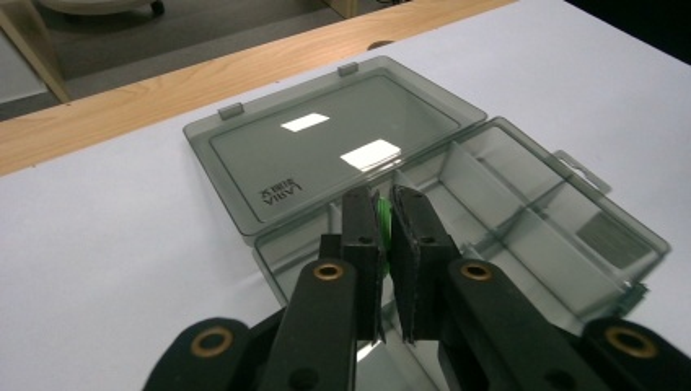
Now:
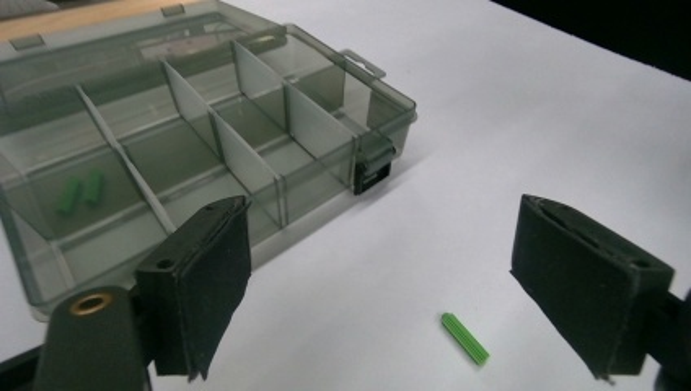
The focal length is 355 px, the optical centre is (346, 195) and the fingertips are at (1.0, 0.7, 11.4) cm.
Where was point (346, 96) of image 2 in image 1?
[556, 202]
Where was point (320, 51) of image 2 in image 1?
[533, 151]
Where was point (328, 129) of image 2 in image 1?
[580, 269]
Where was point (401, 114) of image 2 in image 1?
[647, 252]
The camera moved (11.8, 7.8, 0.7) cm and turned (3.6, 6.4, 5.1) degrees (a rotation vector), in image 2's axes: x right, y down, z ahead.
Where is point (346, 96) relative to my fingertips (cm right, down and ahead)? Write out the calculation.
Match in image 1: (556, 202)
Lens distortion: small
Corrected for the turn = (556, 202) rotated by (-3.6, -6.4, -5.1) degrees = (507, 207)
Shift in x = 507 - 346 = 161 px
Pixels from centre = 507 - 346 = 161 px
Depth = (focal length × move right - pixels from centre × move ahead) / shift = (355 × 11.8 - 161 × 0.7) / 161 = (4189 - 112.7) / 161 = 4076.3 / 161 = 25.3 cm
Right of the camera = (x - centre x) × depth / focal length = (346 - 346) × 25.3 / 355 = 0.0 cm
Down from the camera = (y - centre y) × depth / focal length = (96 - 195) × 25.3 / 355 = -7.1 cm
Offset = (right, down, depth) - fingertips = (0.0, -7.1, 25.3) - (1.0, 0.7, 11.4) = (-1.0, -7.8, 13.9) cm
Between the fingers? no
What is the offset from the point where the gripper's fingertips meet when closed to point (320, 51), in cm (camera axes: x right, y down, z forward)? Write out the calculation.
Match in image 1: (533, 151)
Lens distortion: small
Corrected for the turn = (533, 151) rotated by (-3.6, -6.4, -5.1) degrees = (481, 161)
Shift in x = 481 - 320 = 161 px
Pixels from centre = 481 - 346 = 135 px
Depth = (focal length × move right - pixels from centre × move ahead) / shift = (355 × 11.8 - 135 × 0.7) / 161 = (4189 - 94.5) / 161 = 4094.5 / 161 = 25.4 cm
Right of the camera = (x - centre x) × depth / focal length = (320 - 346) × 25.4 / 355 = -1.9 cm
Down from the camera = (y - centre y) × depth / focal length = (51 - 195) × 25.4 / 355 = -10.3 cm
Offset = (right, down, depth) - fingertips = (-1.9, -10.3, 25.4) - (1.0, 0.7, 11.4) = (-2.9, -11.0, 14.0) cm
Between the fingers? no
